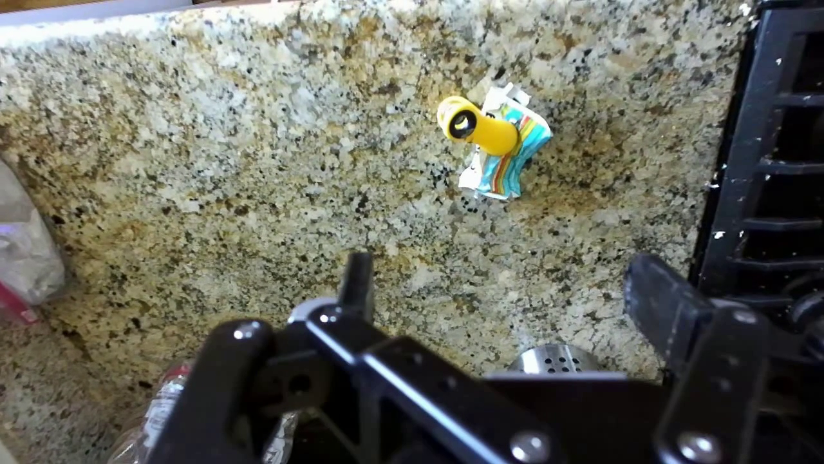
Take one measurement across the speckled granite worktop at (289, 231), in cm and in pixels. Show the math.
True size ≈ 66.7 cm
Edge pixels: (52, 231), (696, 231)
Size in pixels = 696 - 52 = 644 px
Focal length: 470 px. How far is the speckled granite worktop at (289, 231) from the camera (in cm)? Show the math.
Depth = focal length · true size / size in pixels = 470 · 66.7 / 644 = 48.7 cm
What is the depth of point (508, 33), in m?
0.39
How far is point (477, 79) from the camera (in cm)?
41.3
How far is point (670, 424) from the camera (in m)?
0.07
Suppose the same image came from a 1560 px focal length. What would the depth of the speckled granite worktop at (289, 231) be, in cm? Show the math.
Depth = focal length · true size / size in pixels = 1560 · 66.7 / 644 = 161.6 cm
